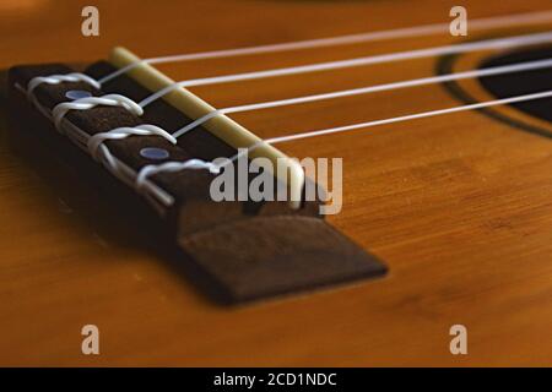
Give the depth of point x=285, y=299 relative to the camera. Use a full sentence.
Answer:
The depth at point x=285, y=299 is 0.175m.
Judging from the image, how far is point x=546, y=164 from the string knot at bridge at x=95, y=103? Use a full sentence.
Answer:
The actual distance between point x=546, y=164 and the string knot at bridge at x=95, y=103 is close to 0.060m.
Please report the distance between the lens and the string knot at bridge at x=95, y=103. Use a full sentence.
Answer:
The z-distance from the camera to the string knot at bridge at x=95, y=103 is 0.200m.
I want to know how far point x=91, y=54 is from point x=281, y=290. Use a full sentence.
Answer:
Going straight from point x=91, y=54 to point x=281, y=290 covers 0.075m.
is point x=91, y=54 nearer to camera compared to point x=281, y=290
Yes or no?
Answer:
No
